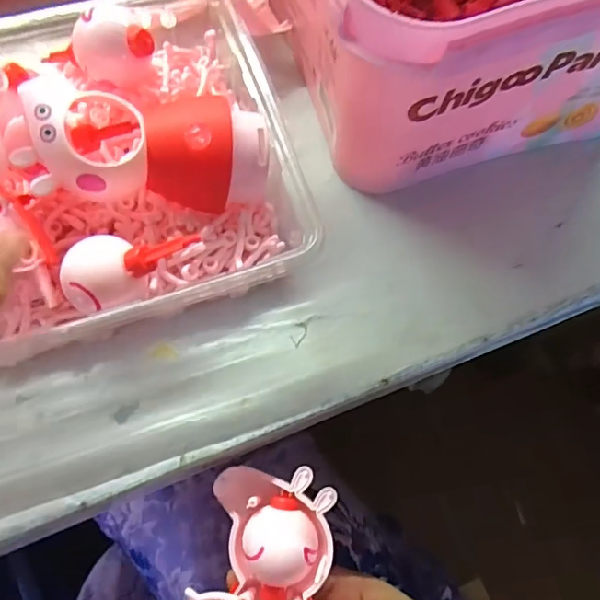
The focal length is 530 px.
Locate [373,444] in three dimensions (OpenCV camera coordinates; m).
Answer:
(0.130, 0.257, 0.935)

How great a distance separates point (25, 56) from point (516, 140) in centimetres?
25.7

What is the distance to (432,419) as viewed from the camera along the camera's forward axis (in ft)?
3.113

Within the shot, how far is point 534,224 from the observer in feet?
0.912

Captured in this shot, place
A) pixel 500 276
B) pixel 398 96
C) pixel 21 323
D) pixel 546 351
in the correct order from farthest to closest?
pixel 546 351 > pixel 500 276 > pixel 21 323 > pixel 398 96

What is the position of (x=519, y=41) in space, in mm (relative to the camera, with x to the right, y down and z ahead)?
(83, -98, 200)

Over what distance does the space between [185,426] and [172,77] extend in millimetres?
171

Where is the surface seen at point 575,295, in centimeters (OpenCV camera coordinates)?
(13.7, -0.2, 26.1)

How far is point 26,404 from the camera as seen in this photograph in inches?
9.22

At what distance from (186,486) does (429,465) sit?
736mm

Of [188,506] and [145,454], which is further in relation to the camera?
[188,506]

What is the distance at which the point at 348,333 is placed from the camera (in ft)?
0.820

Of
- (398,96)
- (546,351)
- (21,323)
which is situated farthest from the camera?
(546,351)

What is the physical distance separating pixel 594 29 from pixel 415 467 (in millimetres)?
832

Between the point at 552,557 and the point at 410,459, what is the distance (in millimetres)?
269

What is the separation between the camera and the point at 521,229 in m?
0.277

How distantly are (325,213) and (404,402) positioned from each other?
0.742m

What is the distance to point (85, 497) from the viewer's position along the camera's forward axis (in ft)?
0.723

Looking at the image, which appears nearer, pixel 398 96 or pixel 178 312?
pixel 398 96

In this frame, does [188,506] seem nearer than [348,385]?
No

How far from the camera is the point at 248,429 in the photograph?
0.233 m

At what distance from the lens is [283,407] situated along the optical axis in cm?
23.7

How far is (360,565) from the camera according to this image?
0.306 meters
